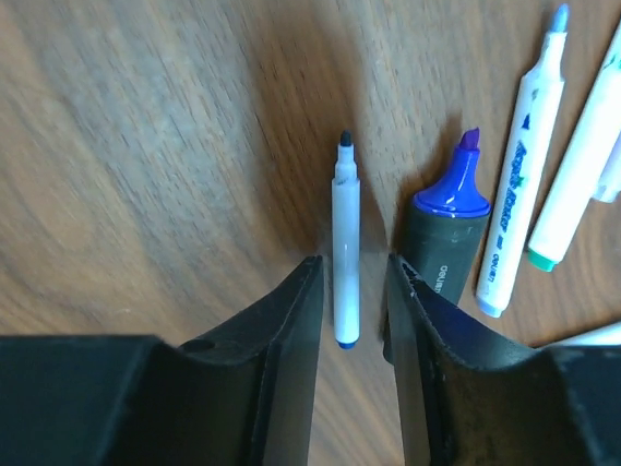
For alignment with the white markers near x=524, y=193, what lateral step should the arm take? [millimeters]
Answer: Right 58 mm.
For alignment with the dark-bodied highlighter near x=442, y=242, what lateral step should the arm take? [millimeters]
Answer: Right 29 mm.
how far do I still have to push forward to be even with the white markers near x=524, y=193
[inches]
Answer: About 0.6 in.
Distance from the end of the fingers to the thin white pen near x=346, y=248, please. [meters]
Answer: About 0.006 m.
